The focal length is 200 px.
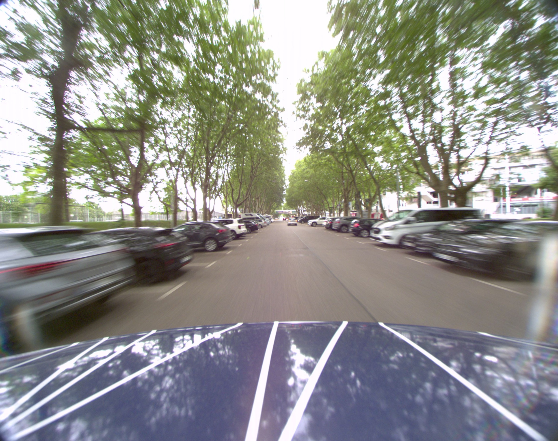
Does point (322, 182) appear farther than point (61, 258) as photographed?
Yes

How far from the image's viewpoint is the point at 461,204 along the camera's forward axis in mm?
20195

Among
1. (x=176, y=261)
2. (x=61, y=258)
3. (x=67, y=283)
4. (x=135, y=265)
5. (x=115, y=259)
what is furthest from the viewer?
(x=176, y=261)

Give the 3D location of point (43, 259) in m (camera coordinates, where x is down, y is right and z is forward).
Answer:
(0.56, -3.37, 2.89)

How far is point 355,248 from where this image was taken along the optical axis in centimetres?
1031

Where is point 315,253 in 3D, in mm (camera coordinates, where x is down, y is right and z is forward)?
(1441, 1575, 8818)

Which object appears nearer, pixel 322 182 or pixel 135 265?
pixel 135 265

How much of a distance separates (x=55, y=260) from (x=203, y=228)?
7.06m

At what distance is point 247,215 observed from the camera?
123ft

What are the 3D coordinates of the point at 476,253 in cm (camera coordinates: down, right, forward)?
(77, 465, 486)

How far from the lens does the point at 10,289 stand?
227 centimetres

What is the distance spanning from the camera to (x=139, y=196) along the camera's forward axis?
2055 cm

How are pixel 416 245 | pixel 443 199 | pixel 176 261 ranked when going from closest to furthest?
pixel 176 261 → pixel 416 245 → pixel 443 199

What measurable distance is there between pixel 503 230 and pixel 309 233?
1386 cm

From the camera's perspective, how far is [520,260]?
15.4 ft

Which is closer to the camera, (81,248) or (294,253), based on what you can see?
(81,248)

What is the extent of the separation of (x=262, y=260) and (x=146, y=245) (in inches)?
159

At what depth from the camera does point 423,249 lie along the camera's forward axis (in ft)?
24.5

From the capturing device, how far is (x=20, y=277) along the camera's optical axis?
2442mm

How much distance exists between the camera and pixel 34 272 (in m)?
2.55

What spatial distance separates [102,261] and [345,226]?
18654 mm

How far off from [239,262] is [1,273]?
5.66 m

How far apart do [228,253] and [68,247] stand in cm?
657
